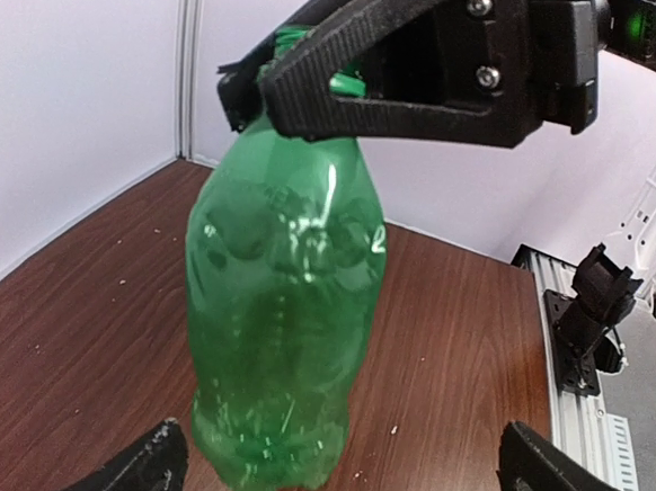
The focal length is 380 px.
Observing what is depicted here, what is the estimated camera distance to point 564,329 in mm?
445

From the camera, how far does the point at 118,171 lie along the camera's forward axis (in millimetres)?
594

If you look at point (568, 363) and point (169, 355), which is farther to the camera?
point (568, 363)

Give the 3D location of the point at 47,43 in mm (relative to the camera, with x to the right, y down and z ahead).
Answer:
(-377, -271, 364)

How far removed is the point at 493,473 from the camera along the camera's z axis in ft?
0.975

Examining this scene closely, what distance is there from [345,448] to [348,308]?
0.273 metres

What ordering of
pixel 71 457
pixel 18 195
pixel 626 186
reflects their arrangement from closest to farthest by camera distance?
pixel 71 457 < pixel 18 195 < pixel 626 186

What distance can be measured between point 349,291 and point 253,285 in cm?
2.4

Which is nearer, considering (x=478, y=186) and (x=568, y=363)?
(x=568, y=363)

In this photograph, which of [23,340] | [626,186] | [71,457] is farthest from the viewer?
[626,186]

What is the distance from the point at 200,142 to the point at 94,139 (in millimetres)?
260

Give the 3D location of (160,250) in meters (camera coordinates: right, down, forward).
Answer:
(-0.229, 0.006, 0.485)

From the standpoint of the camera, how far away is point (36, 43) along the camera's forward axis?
1.137 feet

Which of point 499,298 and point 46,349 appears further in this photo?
point 499,298

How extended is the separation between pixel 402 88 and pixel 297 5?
1.829ft

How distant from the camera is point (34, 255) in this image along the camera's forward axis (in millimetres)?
428

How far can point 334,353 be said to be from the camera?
96mm

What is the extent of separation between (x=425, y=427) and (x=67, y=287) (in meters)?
0.446

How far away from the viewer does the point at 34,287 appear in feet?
1.261

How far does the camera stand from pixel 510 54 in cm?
9.2

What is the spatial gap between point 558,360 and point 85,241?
0.670 meters

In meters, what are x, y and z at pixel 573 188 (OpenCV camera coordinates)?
(0.422, -0.100, 0.556)

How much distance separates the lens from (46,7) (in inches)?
13.18
